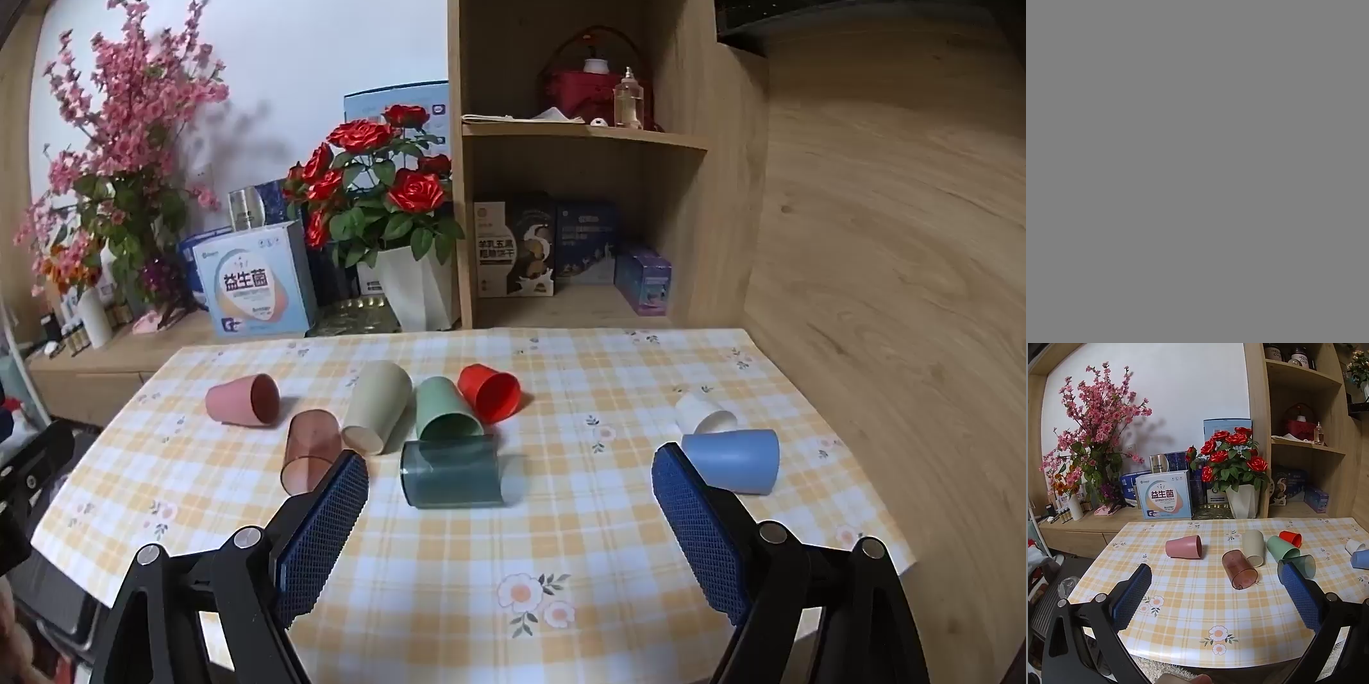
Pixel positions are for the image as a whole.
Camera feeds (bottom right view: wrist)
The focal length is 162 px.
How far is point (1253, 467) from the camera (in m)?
0.561
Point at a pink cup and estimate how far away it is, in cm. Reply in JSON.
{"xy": [1183, 547], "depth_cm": 47.2}
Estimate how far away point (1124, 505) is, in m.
1.028
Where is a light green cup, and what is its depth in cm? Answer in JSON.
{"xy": [1281, 549], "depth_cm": 42.7}
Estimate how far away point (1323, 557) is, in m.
0.449
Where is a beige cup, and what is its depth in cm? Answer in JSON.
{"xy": [1253, 547], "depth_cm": 45.1}
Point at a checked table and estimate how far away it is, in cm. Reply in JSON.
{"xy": [1190, 618], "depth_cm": 30.9}
